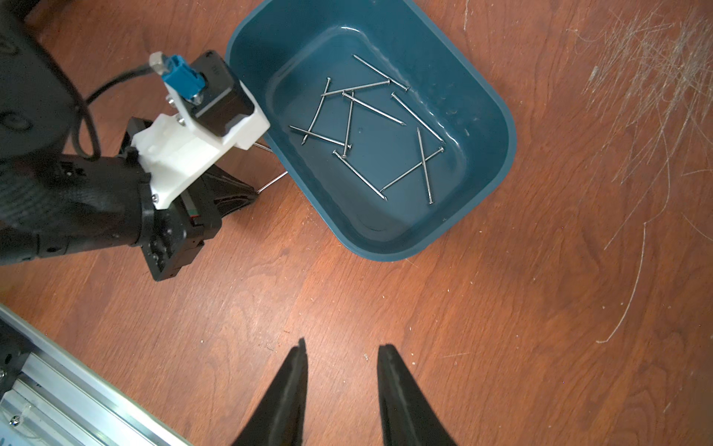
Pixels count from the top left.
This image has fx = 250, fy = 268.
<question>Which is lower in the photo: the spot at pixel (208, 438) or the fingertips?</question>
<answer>The spot at pixel (208, 438).</answer>
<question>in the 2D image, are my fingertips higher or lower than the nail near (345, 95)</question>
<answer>Lower.</answer>
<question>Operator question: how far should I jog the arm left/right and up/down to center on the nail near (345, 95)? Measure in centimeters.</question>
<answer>0.2 cm left, then 7.9 cm up.</answer>
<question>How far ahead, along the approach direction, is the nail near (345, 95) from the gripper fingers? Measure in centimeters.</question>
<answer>~23.3 cm.</answer>
